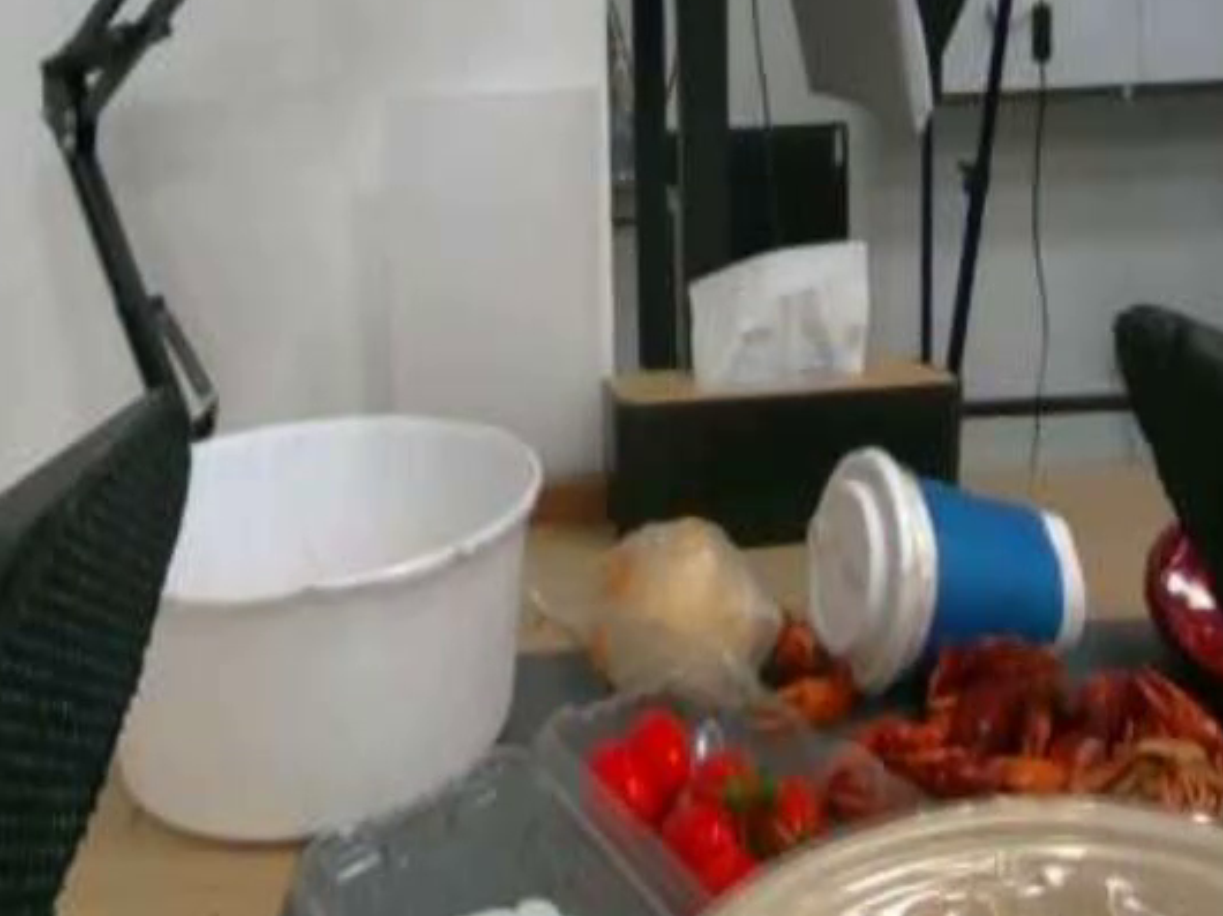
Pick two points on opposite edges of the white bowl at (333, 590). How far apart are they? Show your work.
Actual span ≈ 21.1 cm
Opposite edges: (299, 837), (357, 419)
Span in the image = √((357 - 299)² + (837 - 419)²) = 422 px
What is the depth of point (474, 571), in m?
0.479
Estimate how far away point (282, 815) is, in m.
0.475
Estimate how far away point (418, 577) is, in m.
0.456
